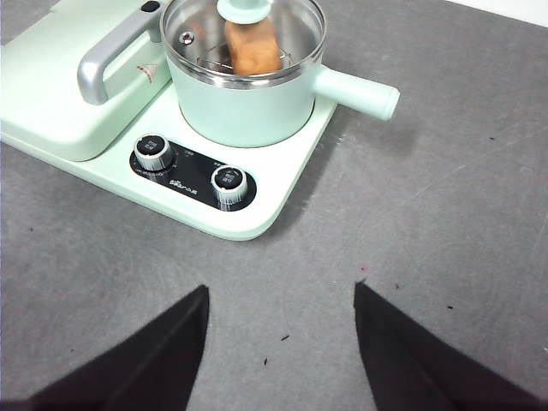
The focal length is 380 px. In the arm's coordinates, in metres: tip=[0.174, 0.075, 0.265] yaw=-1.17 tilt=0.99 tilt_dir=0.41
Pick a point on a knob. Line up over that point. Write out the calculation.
Knob: pixel (152, 150)
Going straight down, the gripper lands: below the image
Offset right in the image ≈ -0.127 m
Offset up in the image ≈ 0.209 m
Image right, in the arm's axes = (cos(yaw), sin(yaw)) = (cos(-1.17), sin(-1.17)) = (0.390, -0.921)
Image up, in the arm's axes = (-sin(yaw), cos(yaw)) = (0.921, 0.390)
Move = offset right * image right + offset up * image up = -0.127 * (0.390, -0.921) + 0.209 * (0.921, 0.390) = (0.143, 0.198) m
Target = tip + move = (0.174, 0.075) + (0.143, 0.198) = (0.317, 0.273) m
Distance to move = sqrt(0.143^2 + 0.198^2) = 0.244 m
Lined up to begin with (within 0.02 m)? 0.244 >= 0.02, so no
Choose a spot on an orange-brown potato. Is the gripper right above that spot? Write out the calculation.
Orange-brown potato: pixel (253, 47)
Going straight down, the gripper lands: below the image
Offset right in the image ≈ -0.029 m
Offset up in the image ≈ 0.284 m
Image right, in the arm's axes = (cos(yaw), sin(yaw)) = (cos(-1.17), sin(-1.17)) = (0.390, -0.921)
Image up, in the arm's axes = (-sin(yaw), cos(yaw)) = (0.921, 0.390)
Move = offset right * image right + offset up * image up = -0.029 * (0.390, -0.921) + 0.284 * (0.921, 0.390) = (0.250, 0.137) m
Target = tip + move = (0.174, 0.075) + (0.250, 0.137) = (0.424, 0.212) m
Distance to move = sqrt(0.250^2 + 0.137^2) = 0.285 m
Lined up (within 0.02 m)? 0.285 >= 0.02, so no
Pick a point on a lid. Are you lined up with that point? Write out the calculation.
Lid: pixel (46, 115)
Going straight down, the gripper lands: below the image
Offset right in the image ≈ -0.228 m
Offset up in the image ≈ 0.237 m
Image right, in the arm's axes = (cos(yaw), sin(yaw)) = (cos(-1.17), sin(-1.17)) = (0.390, -0.921)
Image up, in the arm's axes = (-sin(yaw), cos(yaw)) = (0.921, 0.390)
Move = offset right * image right + offset up * image up = -0.228 * (0.390, -0.921) + 0.237 * (0.921, 0.390) = (0.129, 0.302) m
Target = tip + move = (0.174, 0.075) + (0.129, 0.302) = (0.303, 0.377) m
Distance to move = sqrt(0.129^2 + 0.302^2) = 0.328 m
Lined up (within 0.02 m)? 0.328 >= 0.02, so no
